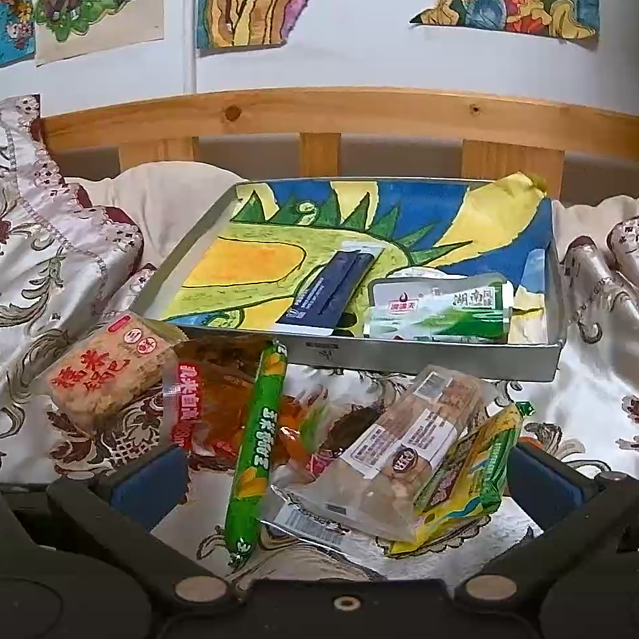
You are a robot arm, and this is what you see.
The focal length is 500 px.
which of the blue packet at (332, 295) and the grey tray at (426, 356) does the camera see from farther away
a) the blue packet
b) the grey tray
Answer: a) the blue packet
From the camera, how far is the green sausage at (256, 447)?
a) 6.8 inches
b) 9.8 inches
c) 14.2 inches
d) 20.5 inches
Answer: b) 9.8 inches
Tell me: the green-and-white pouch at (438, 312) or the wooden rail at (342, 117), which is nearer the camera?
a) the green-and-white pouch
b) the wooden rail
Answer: a) the green-and-white pouch
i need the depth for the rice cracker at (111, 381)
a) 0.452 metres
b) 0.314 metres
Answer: b) 0.314 metres
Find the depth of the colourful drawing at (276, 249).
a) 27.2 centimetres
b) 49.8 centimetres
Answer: b) 49.8 centimetres
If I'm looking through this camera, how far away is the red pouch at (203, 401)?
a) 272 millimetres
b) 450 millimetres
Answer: a) 272 millimetres
